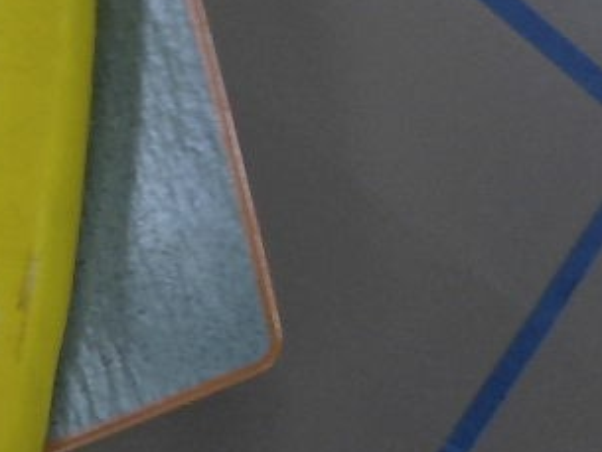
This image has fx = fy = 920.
### How far away does pixel (255, 291) sit from the point where this was shot (cm)? Digits only.
23.8

### What's the camera depth reading for pixel (32, 91) (cm)? Digits only.
20.2

### Please tell me the depth of pixel (601, 36) as seen from the camera. Use cm. Digits only.
32.9

### does pixel (95, 330) sit further than 46 cm away from the lens
no

### Pixel (306, 425): less than 15 cm from camera?
no

### Estimate the camera's range to pixel (261, 74). Use cm. Digits only.
29.4

### What's the depth of pixel (381, 198) in this frame (cm)? Digits only.
31.1

